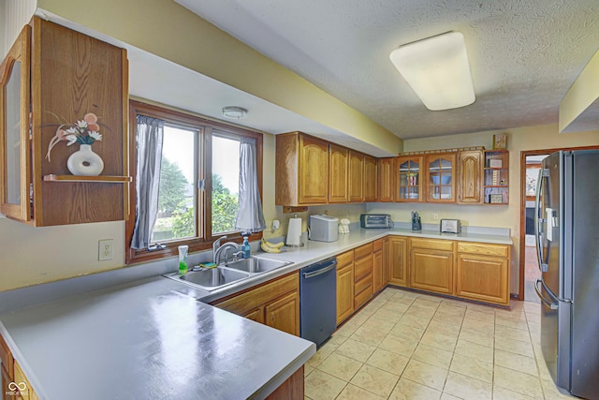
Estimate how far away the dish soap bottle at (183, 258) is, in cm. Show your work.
Opposite edges: (183, 245), (183, 275)
True span ≈ 21.0 cm
Span in the image = 275 - 245 = 30 px
Focal length ≈ 280 px
Depth = focal length * true span / span in the image = 280 * 21.0 / 30 = 196.0 cm
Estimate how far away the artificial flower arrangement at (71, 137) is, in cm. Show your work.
Opposite edges: (45, 156), (101, 134)
True span ≈ 24.0 cm
Span in the image = sqrt((101 - 45)^2 + (156 - 134)^2) = 60 px
Depth = focal length * true span / span in the image = 280 * 24.0 / 60 = 112.0 cm
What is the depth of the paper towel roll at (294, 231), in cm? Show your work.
Opposite edges: (295, 217), (293, 246)
True span ≈ 30.0 cm
Span in the image = sqrt((295 - 293)^2 + (246 - 217)^2) = 29 px
Depth = focal length * true span / span in the image = 280 * 30.0 / 29 = 289.7 cm
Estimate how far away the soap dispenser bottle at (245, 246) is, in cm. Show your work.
Opposite edges: (246, 235), (246, 258)
True span ≈ 19.8 cm
Span in the image = 258 - 235 = 23 px
Depth = focal length * true span / span in the image = 280 * 19.8 / 23 = 241.0 cm
